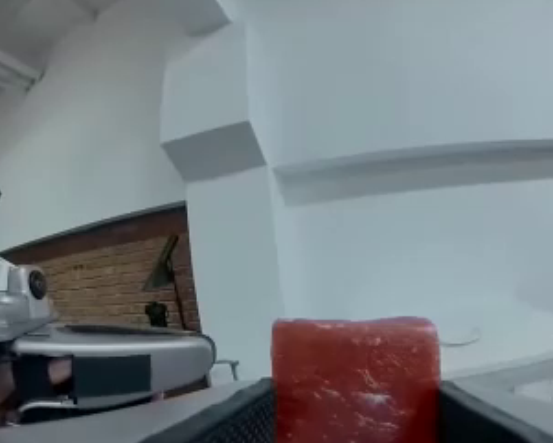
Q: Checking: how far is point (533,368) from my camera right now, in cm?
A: That's 45.7 centimetres.
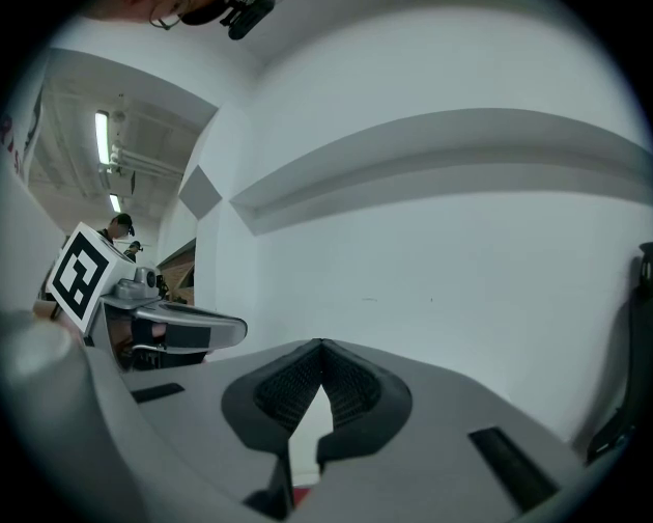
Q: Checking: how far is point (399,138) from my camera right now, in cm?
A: That's 33.6 centimetres.
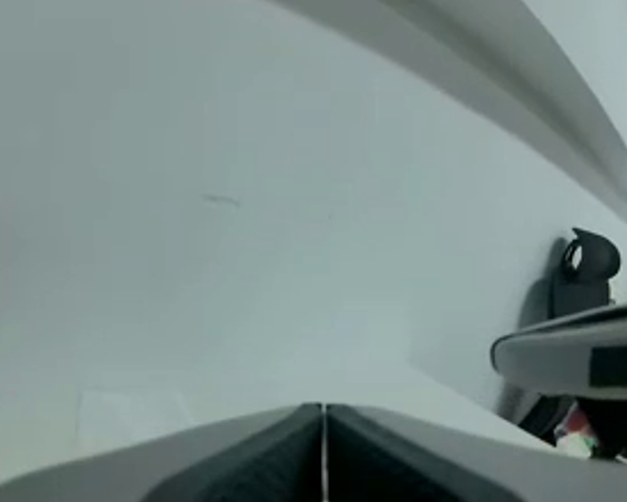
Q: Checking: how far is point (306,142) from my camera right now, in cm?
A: That's 47.8 centimetres.
